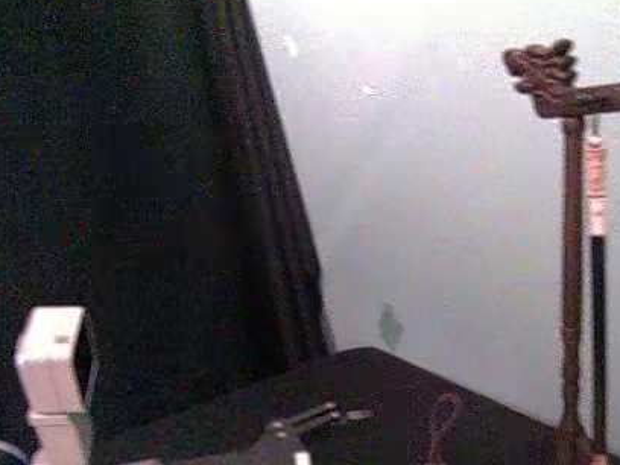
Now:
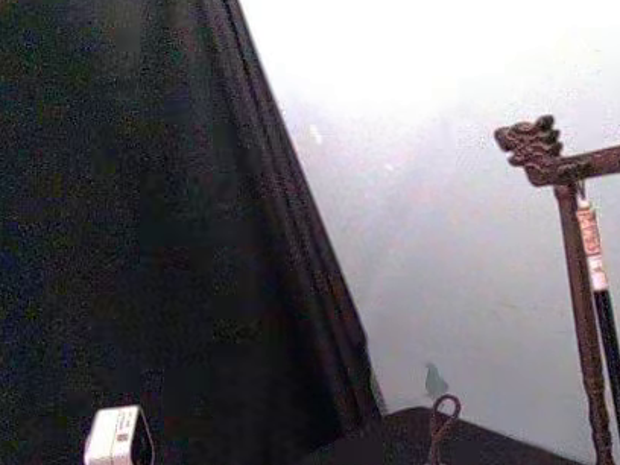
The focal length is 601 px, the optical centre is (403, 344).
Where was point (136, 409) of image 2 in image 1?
[79, 311]
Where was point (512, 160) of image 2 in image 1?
[519, 86]
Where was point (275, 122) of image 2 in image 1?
[246, 25]
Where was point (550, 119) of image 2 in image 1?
[568, 44]
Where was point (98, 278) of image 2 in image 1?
[34, 173]
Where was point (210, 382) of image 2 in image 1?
[152, 300]
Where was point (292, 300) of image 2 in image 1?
[247, 222]
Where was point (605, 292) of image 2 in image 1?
[603, 238]
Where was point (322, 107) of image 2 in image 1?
[300, 14]
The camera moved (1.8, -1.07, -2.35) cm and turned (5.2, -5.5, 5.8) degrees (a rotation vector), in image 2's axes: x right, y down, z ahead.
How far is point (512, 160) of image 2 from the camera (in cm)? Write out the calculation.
Match in image 1: (519, 86)
Lens distortion: small
Corrected for the turn = (519, 86) rotated by (-5.2, 5.5, -5.8) degrees = (551, 131)
Disparity in x = 551 - 512 = 39 px
Pixels from centre = 551 - 403 = 148 px
Depth = (focal length * move right - pixels from centre * move ahead) / disparity = (601 * 1.8 - 148 * (-2.35)) / 39 = (1081.8 - (-347.8)) / 39 = 1429.6 / 39 = 36.7 cm
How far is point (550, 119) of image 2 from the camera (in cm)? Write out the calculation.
Match in image 1: (568, 44)
Lens distortion: small
Corrected for the turn = (568, 44) rotated by (-5.2, 5.5, -5.8) degrees = (595, 84)
Disparity in x = 595 - 550 = 45 px
Pixels from centre = 595 - 403 = 192 px
Depth = (focal length * move right - pixels from centre * move ahead) / disparity = (601 * 1.8 - 192 * (-2.35)) / 45 = (1081.8 - (-451.2)) / 45 = 1533 / 45 = 34.1 cm
